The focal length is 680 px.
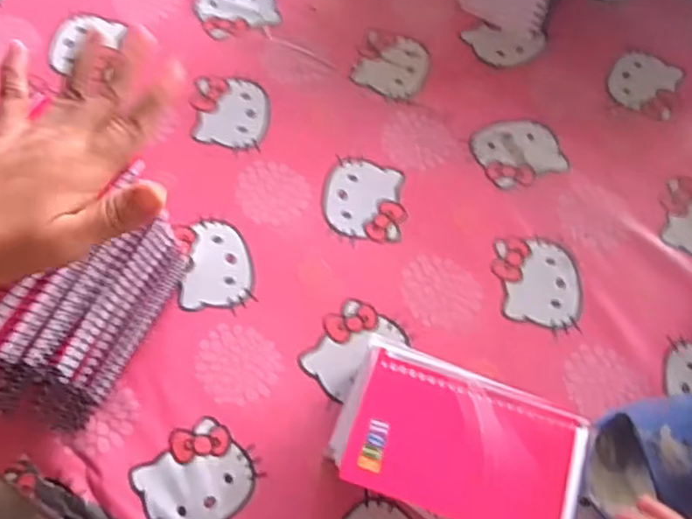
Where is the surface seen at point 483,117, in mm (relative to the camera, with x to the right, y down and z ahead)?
(133, -137, 655)

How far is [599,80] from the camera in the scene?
67.9cm

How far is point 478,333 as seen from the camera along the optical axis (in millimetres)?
552

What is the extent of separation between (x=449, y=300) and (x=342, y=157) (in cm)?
16.7

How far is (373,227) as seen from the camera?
59.3 cm

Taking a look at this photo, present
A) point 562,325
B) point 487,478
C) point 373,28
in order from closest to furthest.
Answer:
point 487,478 → point 562,325 → point 373,28

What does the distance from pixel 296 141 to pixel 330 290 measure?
0.500ft

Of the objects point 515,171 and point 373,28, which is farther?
point 373,28

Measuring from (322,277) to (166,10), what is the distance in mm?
347

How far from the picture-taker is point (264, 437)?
511mm

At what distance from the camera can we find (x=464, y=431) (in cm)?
41.7

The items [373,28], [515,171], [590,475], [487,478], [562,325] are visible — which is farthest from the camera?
[373,28]

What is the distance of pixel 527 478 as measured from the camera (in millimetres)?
411

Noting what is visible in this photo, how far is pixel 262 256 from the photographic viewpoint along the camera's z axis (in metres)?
0.58

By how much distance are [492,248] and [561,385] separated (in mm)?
128

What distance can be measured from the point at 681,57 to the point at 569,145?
166mm

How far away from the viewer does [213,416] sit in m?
0.52

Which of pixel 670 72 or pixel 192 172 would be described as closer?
pixel 192 172

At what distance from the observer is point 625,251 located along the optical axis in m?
0.59

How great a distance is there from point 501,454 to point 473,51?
1.415 feet

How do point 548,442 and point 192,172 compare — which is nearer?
point 548,442

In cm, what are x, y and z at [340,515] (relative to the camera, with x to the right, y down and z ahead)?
(-0.4, 18.2, 48.8)

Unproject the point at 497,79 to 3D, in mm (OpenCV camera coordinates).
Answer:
(152, -181, 678)
